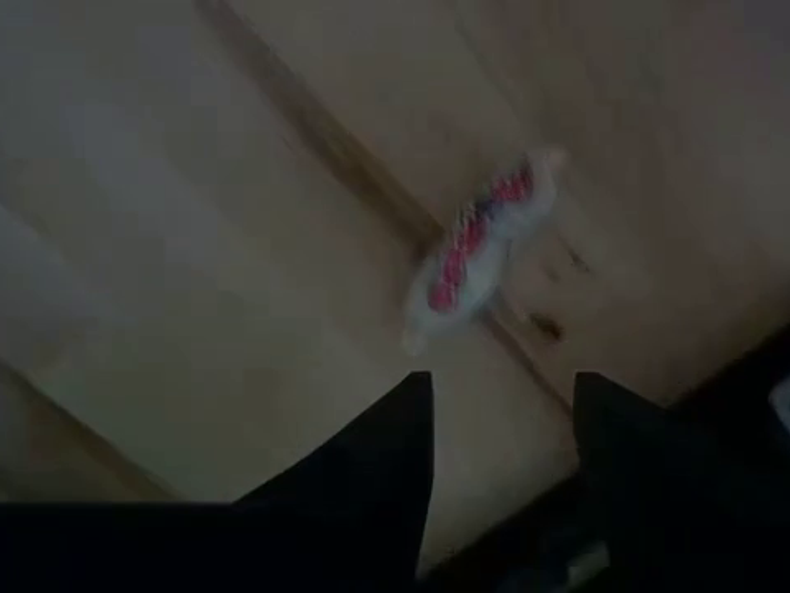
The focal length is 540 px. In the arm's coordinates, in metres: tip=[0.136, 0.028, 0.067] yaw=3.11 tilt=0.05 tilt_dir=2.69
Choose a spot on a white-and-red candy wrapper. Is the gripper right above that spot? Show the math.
White-and-red candy wrapper: at (460, 274)
Where the gripper would land: (483, 287)
Error right in the picture: about -0.007 m
Error up in the picture: about 0.004 m
Picture right, in the arm's axes = (cos(yaw), sin(yaw)) = (cos(3.11), sin(3.11)) = (-1.000, 0.032)
Picture up, in the arm's axes = (-sin(yaw), cos(yaw)) = (-0.032, -1.000)
Move = error right * picture right + error up * picture up = -0.007 * (-1.000, 0.032) + 0.004 * (-0.032, -1.000) = (0.007, -0.004) m
Target = tip + move = (0.136, 0.028) + (0.007, -0.004) = (0.143, 0.024) m
Distance to move = sqrt(0.007^2 + (-0.004)^2) = 0.008 m
Lined up (within 0.02 m)? 0.008 < 0.02, so yes
